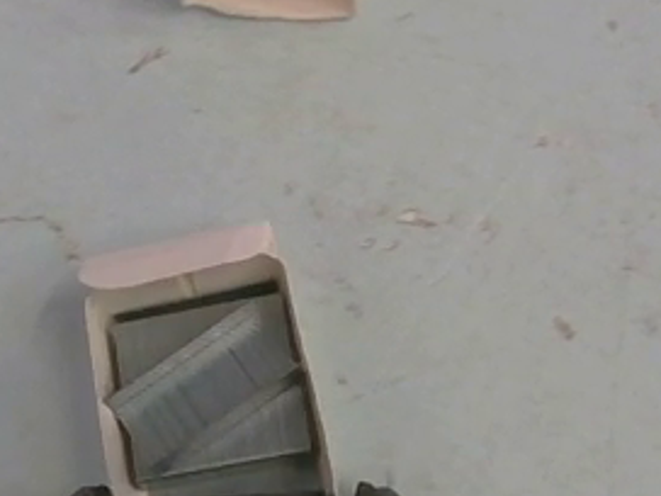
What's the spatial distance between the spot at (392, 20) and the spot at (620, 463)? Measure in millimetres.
Looks like 83 millimetres.

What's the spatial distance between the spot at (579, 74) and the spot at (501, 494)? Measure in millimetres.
Looks like 71 millimetres.

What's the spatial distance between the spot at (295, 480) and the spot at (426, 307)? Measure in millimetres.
Looks like 35 millimetres.

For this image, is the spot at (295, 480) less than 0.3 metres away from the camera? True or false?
true

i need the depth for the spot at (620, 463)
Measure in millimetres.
152 millimetres, roughly.

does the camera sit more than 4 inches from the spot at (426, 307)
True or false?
true

